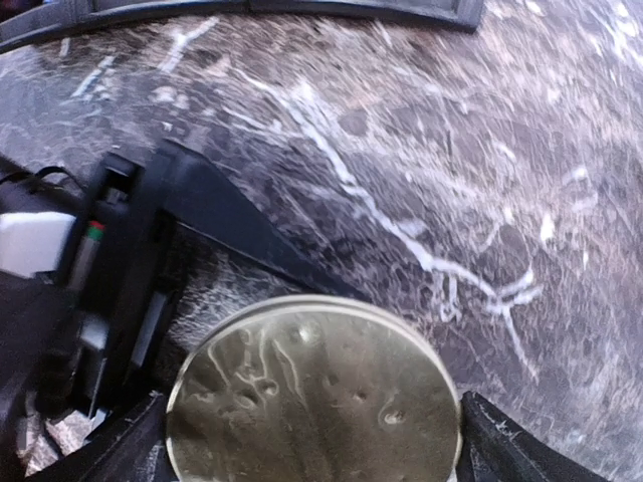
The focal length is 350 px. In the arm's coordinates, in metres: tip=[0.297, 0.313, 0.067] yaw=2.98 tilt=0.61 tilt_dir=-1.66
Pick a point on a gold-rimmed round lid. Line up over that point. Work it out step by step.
Gold-rimmed round lid: pixel (308, 389)
Where the gripper would land: (313, 416)
Offset right in the image ≈ 0.000 m
Offset up in the image ≈ 0.013 m
Image right, in the arm's axes = (cos(yaw), sin(yaw)) = (cos(2.98), sin(2.98)) = (-0.987, 0.161)
Image up, in the arm's axes = (-sin(yaw), cos(yaw)) = (-0.161, -0.987)
Move = offset right × image right + offset up × image up = 0.000 × (-0.987, 0.161) + 0.013 × (-0.161, -0.987) = (-0.002, -0.013) m
Goal = tip + move = (0.297, 0.313) + (-0.002, -0.013) = (0.295, 0.300) m
Length of the move = √((-0.002)² + (-0.013)²) = 0.013 m
Lined up before moving (within 0.02 m)? 0.013 < 0.02, so yes
